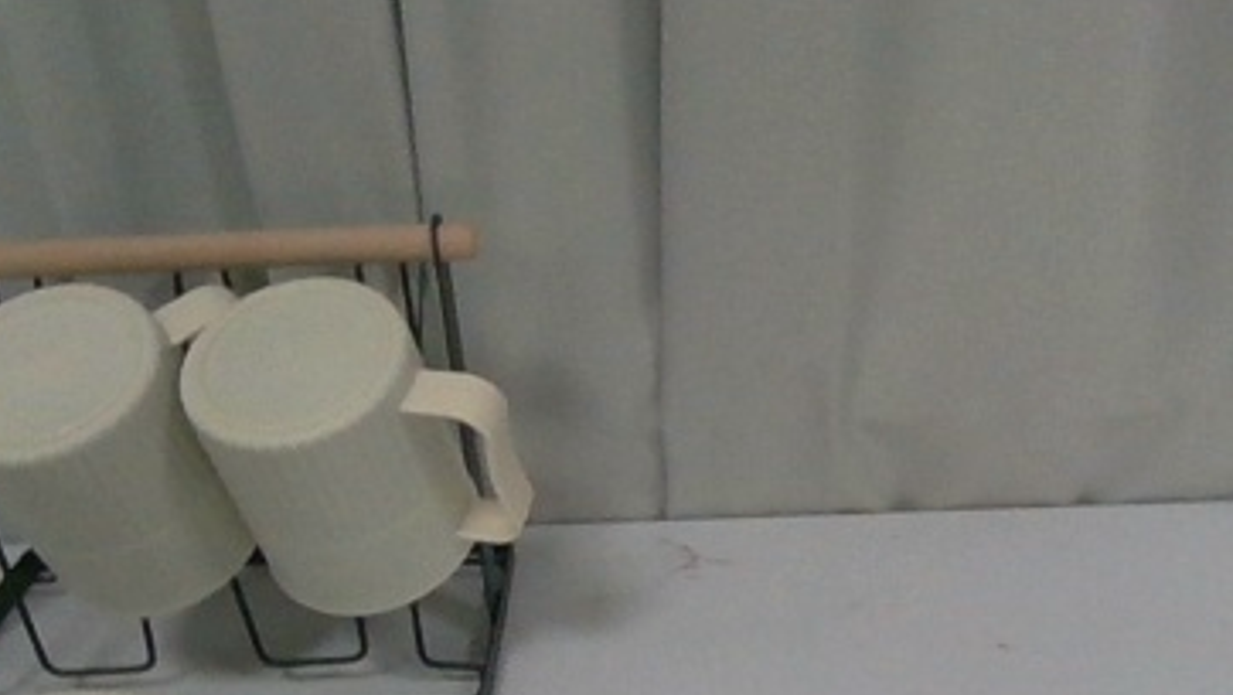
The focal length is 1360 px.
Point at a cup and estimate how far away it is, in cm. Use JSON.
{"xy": [325, 424], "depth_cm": 42.0}
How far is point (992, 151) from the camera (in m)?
0.534
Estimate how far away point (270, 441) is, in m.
0.417
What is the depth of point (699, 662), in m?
0.553
